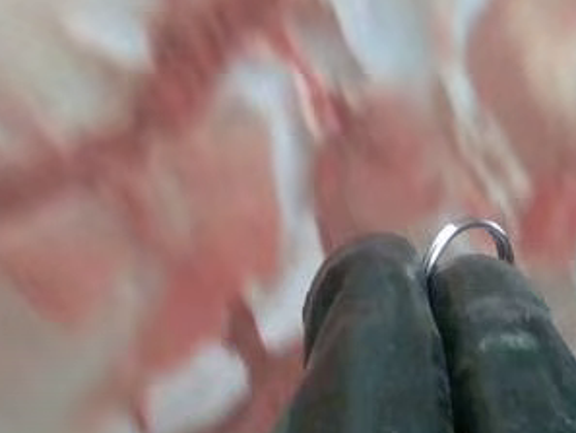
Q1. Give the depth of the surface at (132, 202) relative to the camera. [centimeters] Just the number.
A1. 17.5

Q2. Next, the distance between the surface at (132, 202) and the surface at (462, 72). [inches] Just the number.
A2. 3.9

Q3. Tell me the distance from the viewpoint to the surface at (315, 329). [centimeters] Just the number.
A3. 8.3

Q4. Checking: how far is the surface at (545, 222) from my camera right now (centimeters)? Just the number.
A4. 26.0

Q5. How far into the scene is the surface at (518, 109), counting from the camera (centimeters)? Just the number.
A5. 23.4

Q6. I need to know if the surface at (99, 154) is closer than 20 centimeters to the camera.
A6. yes

